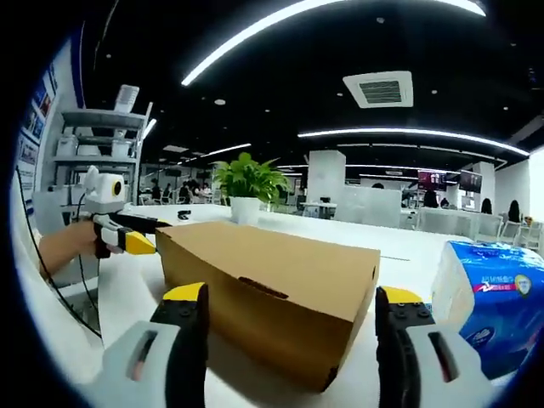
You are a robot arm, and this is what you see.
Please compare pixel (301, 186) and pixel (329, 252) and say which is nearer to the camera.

Pixel (329, 252).

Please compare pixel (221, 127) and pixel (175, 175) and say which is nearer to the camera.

Pixel (221, 127).

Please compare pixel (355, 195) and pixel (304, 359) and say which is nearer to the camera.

Pixel (304, 359).

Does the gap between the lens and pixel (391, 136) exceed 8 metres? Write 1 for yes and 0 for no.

0

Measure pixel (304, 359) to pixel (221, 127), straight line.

4.73 metres.

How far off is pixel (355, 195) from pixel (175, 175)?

5.63 metres.

